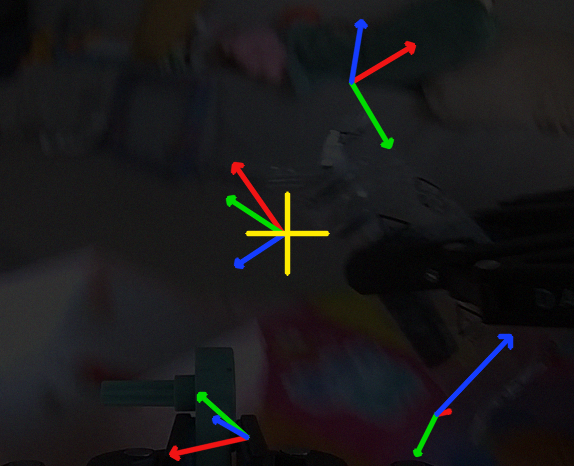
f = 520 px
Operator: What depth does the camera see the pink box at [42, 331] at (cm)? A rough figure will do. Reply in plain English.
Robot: Estimated at 41 cm.
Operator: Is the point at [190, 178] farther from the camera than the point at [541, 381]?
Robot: Yes
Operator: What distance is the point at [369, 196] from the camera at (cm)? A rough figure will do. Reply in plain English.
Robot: Depth: 19 cm.
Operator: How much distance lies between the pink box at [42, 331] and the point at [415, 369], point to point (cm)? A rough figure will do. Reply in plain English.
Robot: It's about 33 cm.
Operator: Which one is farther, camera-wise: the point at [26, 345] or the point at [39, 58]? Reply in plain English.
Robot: My answer is the point at [39, 58].
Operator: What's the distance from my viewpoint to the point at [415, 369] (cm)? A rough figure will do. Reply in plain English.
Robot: It's about 45 cm away.
